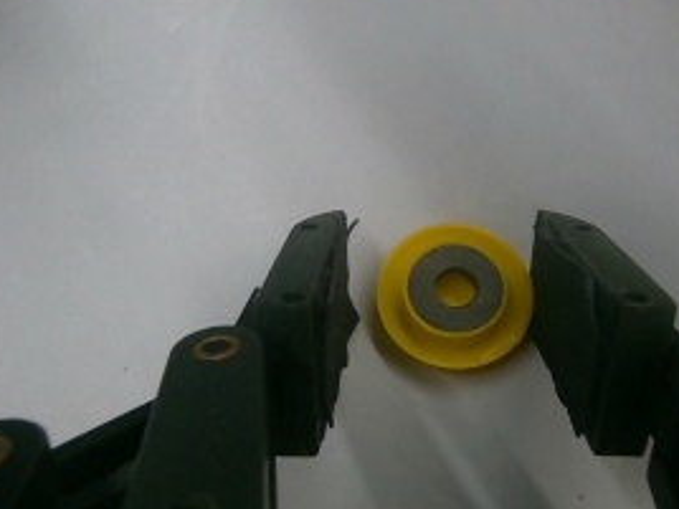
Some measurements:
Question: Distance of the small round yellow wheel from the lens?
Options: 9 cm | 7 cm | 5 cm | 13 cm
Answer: 9 cm

